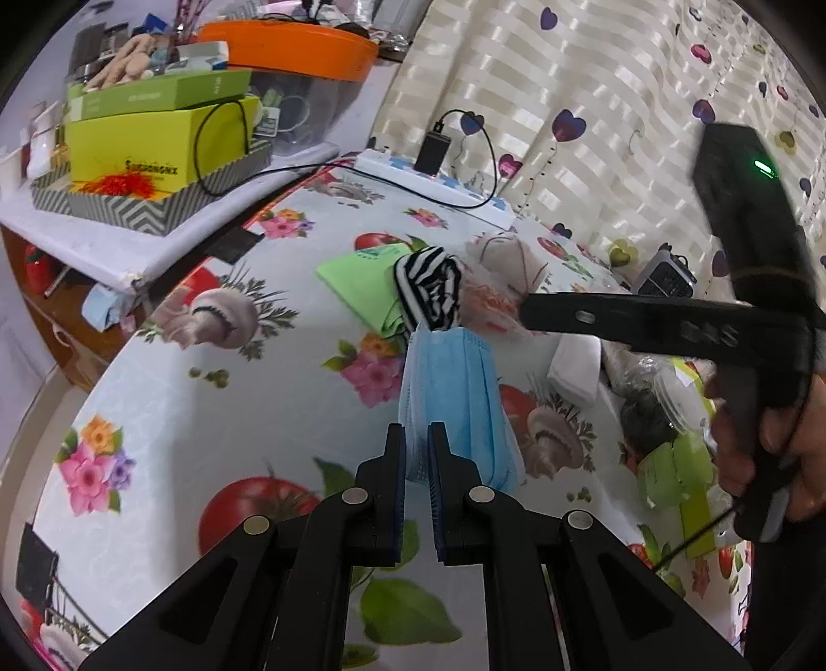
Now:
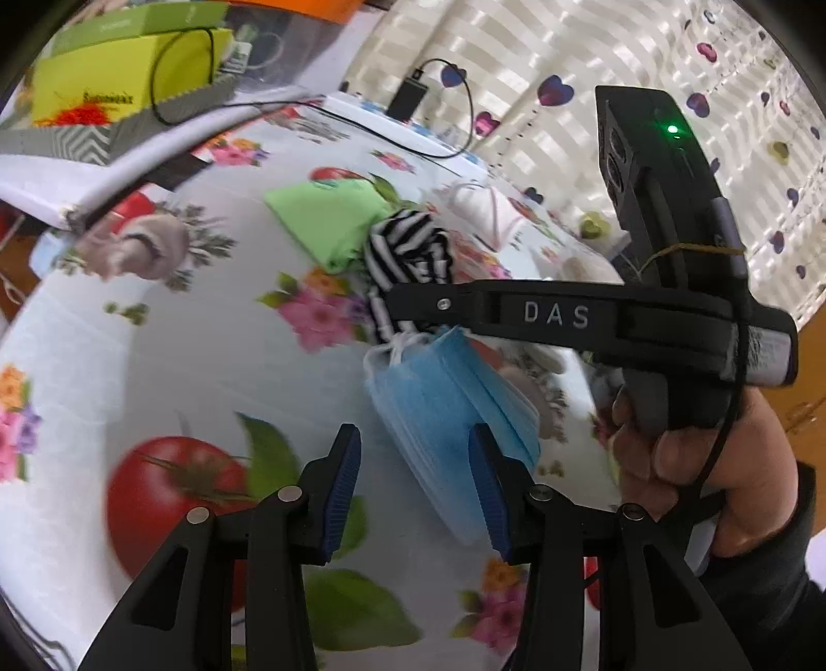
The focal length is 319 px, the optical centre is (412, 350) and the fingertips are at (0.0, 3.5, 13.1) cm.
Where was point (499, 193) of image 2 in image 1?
[526, 240]
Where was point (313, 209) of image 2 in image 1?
[360, 278]
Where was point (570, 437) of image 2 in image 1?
[598, 466]
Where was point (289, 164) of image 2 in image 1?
[333, 233]
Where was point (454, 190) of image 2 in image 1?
[484, 243]
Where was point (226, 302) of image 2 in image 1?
[295, 367]
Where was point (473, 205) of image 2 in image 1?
[503, 256]
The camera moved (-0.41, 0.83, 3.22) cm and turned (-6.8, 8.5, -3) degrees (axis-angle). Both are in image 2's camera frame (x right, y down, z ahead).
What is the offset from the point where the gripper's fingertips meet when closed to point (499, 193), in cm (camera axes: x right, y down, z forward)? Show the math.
Match in image 1: (526, 240)
Lens distortion: too large to triangulate
Depth ~ 26.4 cm
Right of the camera ~ 8.2 cm
Down from the camera ~ -14.7 cm
From the fingertips = (right, down, depth) - fingertips = (8.2, -14.7, 26.4) - (0.0, 3.5, 13.1) = (8.2, -18.2, 13.3) cm
Would the fingertips close on that exact spot? no
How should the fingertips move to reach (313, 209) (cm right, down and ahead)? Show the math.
Match in image 1: (360, 278)
Lens distortion: too large to triangulate
Depth ~ 18.4 cm
Right of the camera ~ -6.4 cm
Down from the camera ~ -9.1 cm
From the fingertips = (right, down, depth) - fingertips = (-6.4, -9.1, 18.4) - (0.0, 3.5, 13.1) = (-6.4, -12.6, 5.3) cm
Would the fingertips close on that exact spot? no
